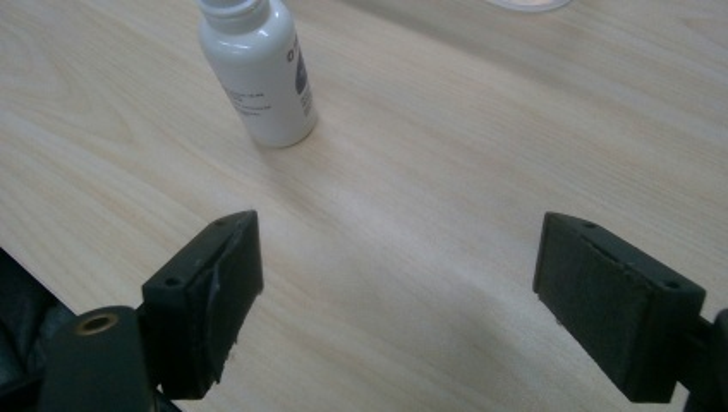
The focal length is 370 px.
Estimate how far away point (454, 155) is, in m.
0.150
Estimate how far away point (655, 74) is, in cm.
16.3
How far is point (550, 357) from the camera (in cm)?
11.9
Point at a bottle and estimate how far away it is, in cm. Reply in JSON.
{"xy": [260, 72], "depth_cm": 12.0}
